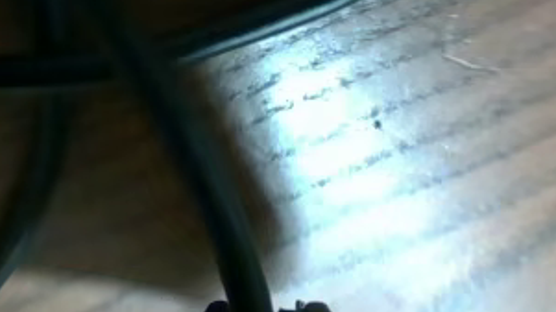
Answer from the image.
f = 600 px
Query: So how far away from us is pixel 355,144 in this picture?
Result: 0.090 m
Query: What's the camera's distance to pixel 228,246?
Result: 0.089 m
Query: Depth estimate for pixel 525,137, please.
Result: 0.098 m
